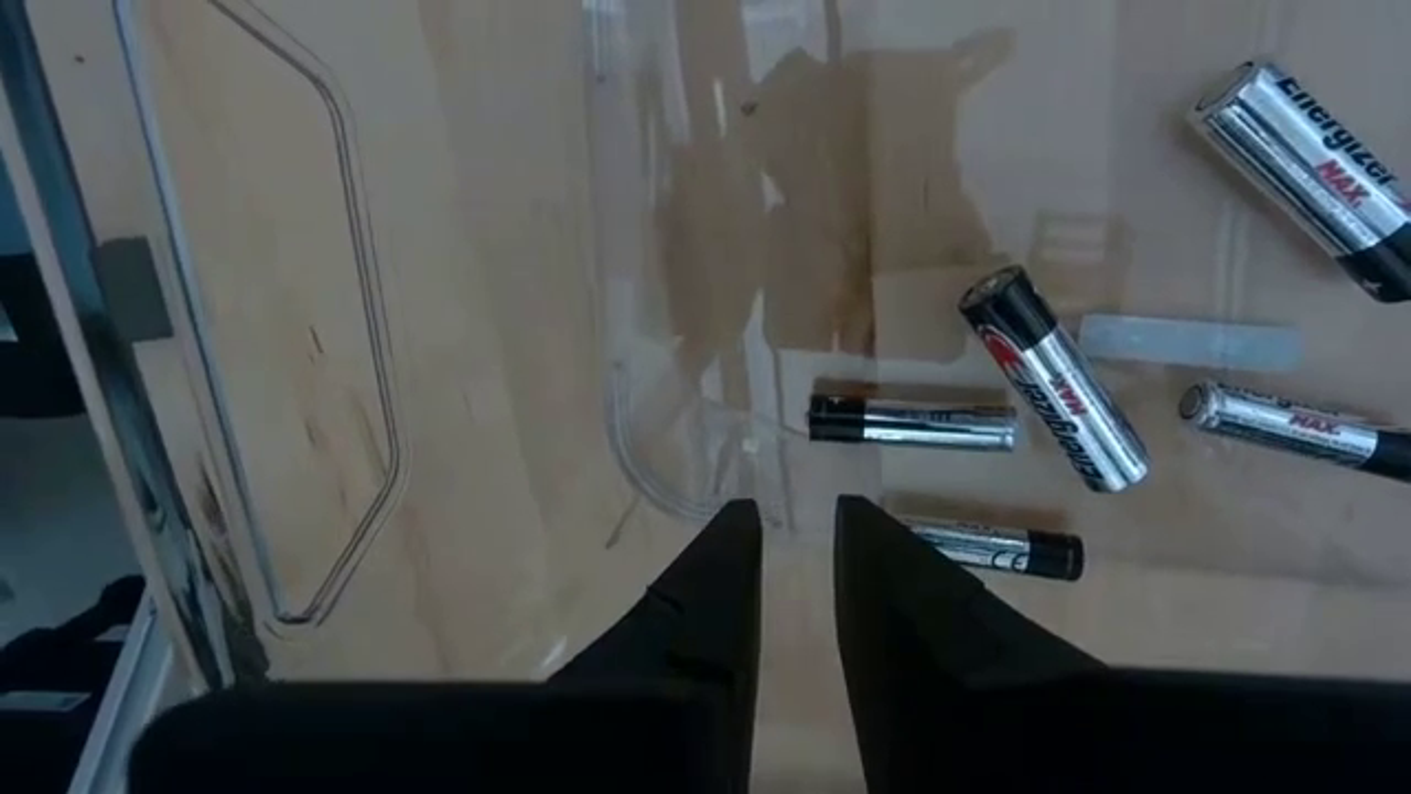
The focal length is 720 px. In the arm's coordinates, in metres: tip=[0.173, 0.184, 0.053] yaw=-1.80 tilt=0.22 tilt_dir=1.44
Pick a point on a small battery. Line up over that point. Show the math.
Small battery: at (1262, 120)
Going straight down, the gripper lands at: (813, 405)
Offset right in the picture: about 0.070 m
Offset up in the picture: about 0.057 m
Picture right, in the arm's axes = (cos(yaw), sin(yaw)) = (cos(-1.80), sin(-1.80)) = (-0.227, -0.974)
Picture up, in the arm's axes = (-sin(yaw), cos(yaw)) = (0.974, -0.227)
Move = offset right * picture right + offset up * picture up = 0.070 * (-0.227, -0.974) + 0.057 * (0.974, -0.227) = (0.040, -0.081) m
Goal = tip + move = (0.173, 0.184) + (0.040, -0.081) = (0.213, 0.103) m
Length of the move = sqrt(0.040^2 + (-0.081)^2) = 0.090 m
Lined up already (within 0.02 m)? 0.090 >= 0.02, so no
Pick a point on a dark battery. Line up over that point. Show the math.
Dark battery: at (849, 420)
Going straight down, the gripper lands at: (813, 405)
Offset right in the picture: about 0.008 m
Offset up in the picture: about -0.002 m
Picture right, in the arm's axes = (cos(yaw), sin(yaw)) = (cos(-1.80), sin(-1.80)) = (-0.227, -0.974)
Picture up, in the arm's axes = (-sin(yaw), cos(yaw)) = (0.974, -0.227)
Move = offset right * picture right + offset up * picture up = 0.008 * (-0.227, -0.974) + (-0.002) * (0.974, -0.227) = (-0.004, -0.007) m
Goal = tip + move = (0.173, 0.184) + (-0.004, -0.007) = (0.169, 0.177) m
Length of the move = sqrt((-0.004)^2 + (-0.007)^2) = 0.008 m
Lined up already (within 0.02 m)? 0.008 < 0.02, so yes
